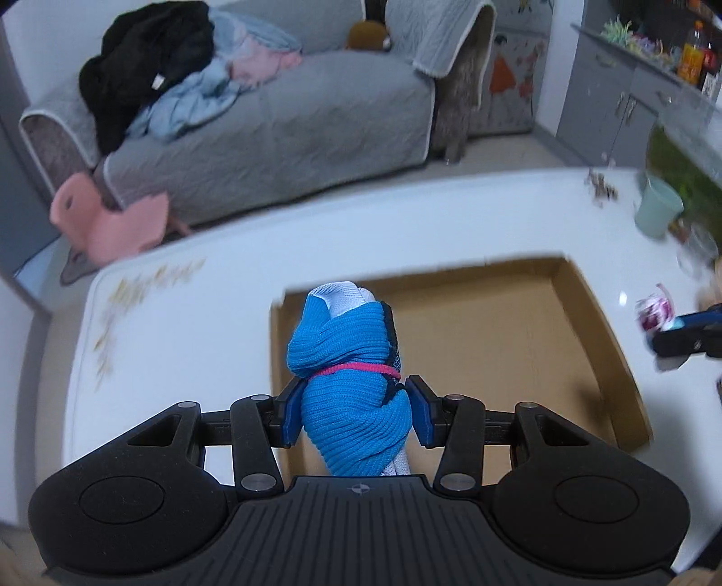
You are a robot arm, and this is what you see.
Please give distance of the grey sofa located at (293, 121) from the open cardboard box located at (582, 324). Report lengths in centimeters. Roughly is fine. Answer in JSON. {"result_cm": 91}
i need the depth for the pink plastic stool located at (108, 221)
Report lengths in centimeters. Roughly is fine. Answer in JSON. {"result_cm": 81}
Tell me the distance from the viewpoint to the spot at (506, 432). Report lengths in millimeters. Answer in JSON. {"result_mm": 89}
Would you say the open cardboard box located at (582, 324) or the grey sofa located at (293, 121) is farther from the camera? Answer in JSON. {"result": "grey sofa"}
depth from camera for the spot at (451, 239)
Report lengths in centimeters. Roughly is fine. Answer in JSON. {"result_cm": 40}
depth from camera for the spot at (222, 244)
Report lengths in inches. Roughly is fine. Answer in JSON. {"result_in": 16}
